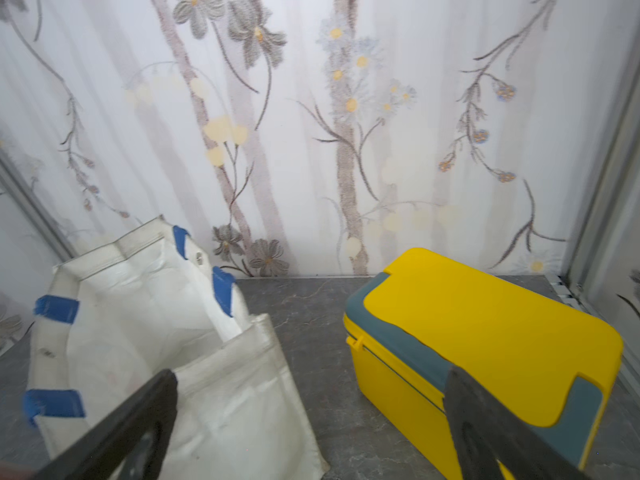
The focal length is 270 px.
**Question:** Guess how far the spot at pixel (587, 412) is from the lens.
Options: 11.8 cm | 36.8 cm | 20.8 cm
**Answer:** 20.8 cm

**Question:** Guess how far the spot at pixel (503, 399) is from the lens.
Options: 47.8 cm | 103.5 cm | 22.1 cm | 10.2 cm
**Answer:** 22.1 cm

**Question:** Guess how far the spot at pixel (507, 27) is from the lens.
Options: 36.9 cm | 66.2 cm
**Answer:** 36.9 cm

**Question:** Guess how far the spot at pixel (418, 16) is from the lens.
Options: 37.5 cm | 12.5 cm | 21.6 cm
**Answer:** 37.5 cm

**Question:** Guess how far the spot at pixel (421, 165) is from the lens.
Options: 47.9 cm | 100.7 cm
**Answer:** 47.9 cm

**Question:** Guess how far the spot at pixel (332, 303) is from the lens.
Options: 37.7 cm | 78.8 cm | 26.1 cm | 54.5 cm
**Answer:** 54.5 cm

